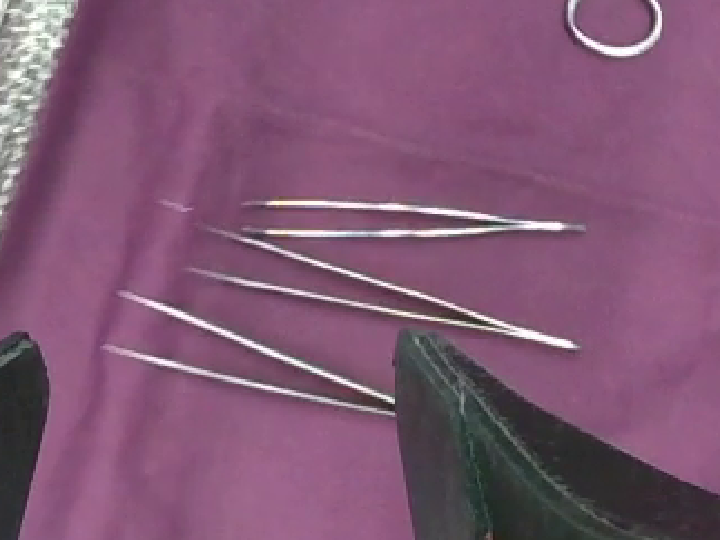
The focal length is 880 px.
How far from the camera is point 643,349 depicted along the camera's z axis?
0.895 ft

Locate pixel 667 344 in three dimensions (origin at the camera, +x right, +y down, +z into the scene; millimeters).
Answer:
(91, 22, 273)

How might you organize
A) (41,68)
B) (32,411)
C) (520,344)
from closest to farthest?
(32,411) → (41,68) → (520,344)

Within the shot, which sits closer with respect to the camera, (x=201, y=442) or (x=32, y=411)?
(x=32, y=411)

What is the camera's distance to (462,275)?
10.68 inches

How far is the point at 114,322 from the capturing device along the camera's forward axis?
0.874ft

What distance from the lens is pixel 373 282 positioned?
0.268 meters

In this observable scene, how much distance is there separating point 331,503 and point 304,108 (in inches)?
4.77

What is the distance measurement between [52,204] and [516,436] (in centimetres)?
20.6

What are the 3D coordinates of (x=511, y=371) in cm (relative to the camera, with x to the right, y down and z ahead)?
(4.5, 3.0, 27.1)

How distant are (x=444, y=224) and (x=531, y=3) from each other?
0.239 ft

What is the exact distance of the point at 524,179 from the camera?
0.893 feet

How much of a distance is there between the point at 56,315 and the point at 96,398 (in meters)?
0.029

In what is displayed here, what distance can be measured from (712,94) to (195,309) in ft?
0.557

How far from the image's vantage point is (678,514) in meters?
0.075

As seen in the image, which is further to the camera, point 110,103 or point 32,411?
point 110,103

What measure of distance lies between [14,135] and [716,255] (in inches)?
8.32

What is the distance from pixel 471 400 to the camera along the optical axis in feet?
0.360

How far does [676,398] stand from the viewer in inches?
10.75

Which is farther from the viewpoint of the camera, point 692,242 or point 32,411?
point 692,242

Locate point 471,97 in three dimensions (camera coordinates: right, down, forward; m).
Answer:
(0.033, -0.053, 0.272)

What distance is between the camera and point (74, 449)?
266 mm

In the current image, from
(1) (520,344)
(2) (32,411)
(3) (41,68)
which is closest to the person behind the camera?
(2) (32,411)
